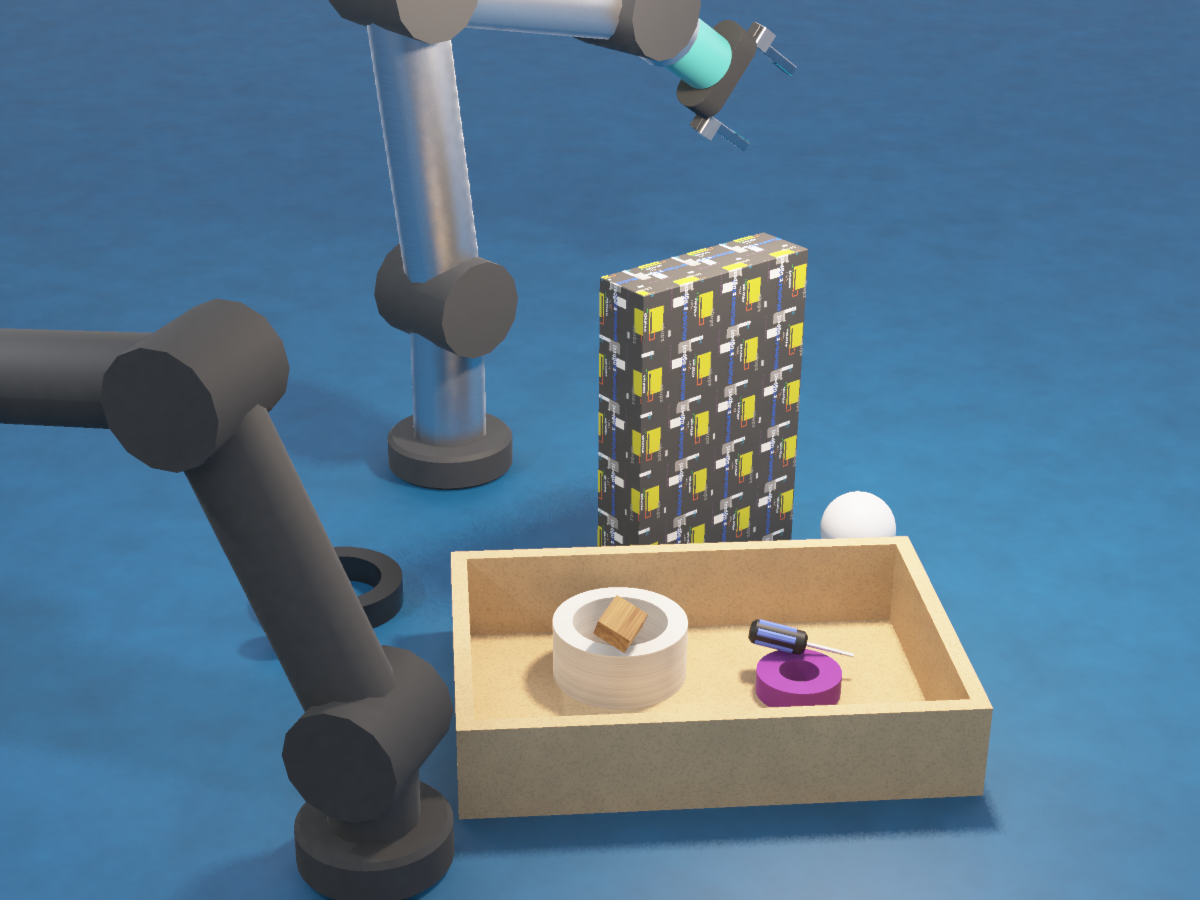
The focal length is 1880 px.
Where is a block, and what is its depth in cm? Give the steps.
Position in the image: (620, 623)
Opposite edges: (607, 642), (632, 605)
Size in the image = √((632 - 607)² + (642 - 605)²) = 45 px
Physical size ≈ 3.4 cm
Distance = focal length × physical size / size in the image = 1880 × 3.4 / 45 = 142.0 cm
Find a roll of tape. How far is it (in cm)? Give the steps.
Position in the image: (800, 668)
Opposite edges: (756, 679), (841, 676)
Size in the image = √((841 - 756)² + (679 - 676)²) = 85 px
Physical size ≈ 6.7 cm
Distance = focal length × physical size / size in the image = 1880 × 6.7 / 85 = 148.2 cm
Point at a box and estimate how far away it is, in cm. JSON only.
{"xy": [701, 395], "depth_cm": 158.0}
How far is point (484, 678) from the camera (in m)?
1.501
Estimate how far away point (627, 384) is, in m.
1.545
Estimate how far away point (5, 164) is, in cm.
275.3
